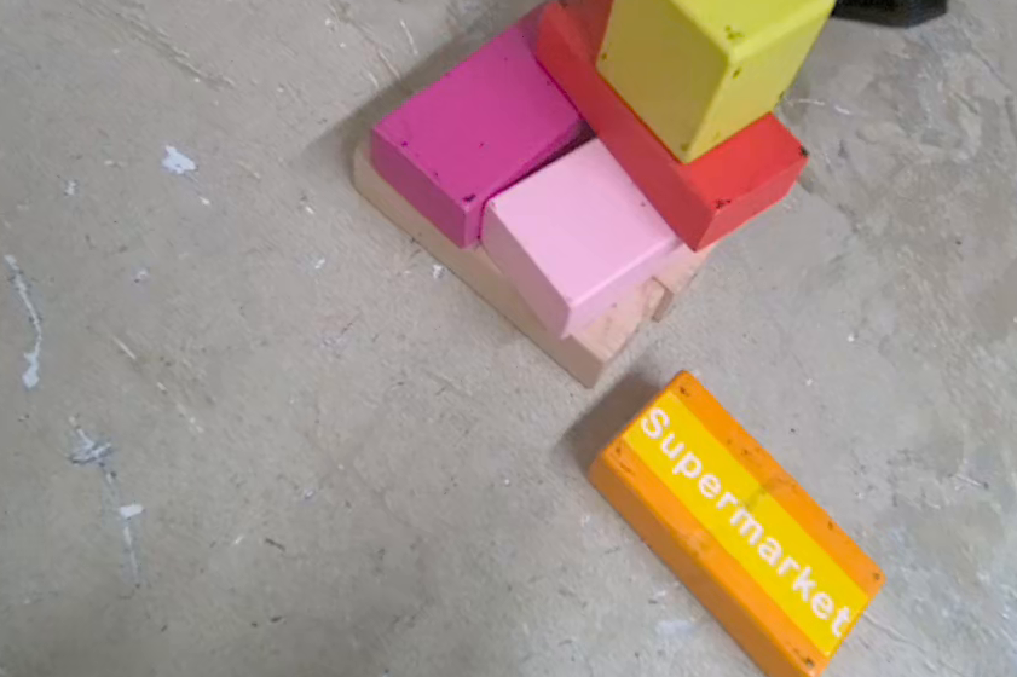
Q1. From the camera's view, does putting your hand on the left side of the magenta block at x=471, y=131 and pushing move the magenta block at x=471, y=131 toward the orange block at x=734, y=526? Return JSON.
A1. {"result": "yes"}

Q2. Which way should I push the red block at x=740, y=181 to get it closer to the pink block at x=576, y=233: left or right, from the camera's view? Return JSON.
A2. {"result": "left"}

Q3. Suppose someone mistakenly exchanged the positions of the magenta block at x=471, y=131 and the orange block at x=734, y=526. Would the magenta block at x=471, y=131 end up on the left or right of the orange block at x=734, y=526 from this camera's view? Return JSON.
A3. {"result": "right"}

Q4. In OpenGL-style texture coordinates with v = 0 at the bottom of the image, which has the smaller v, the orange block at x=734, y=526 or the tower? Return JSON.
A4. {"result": "the orange block"}

